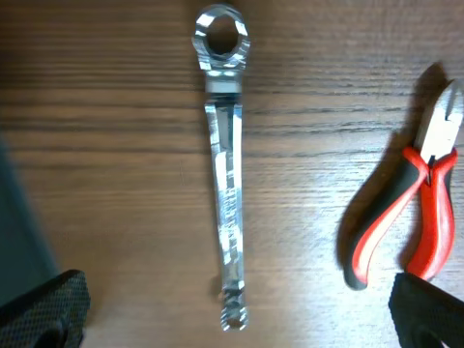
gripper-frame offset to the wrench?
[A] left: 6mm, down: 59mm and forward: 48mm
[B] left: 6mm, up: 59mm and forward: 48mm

[B]

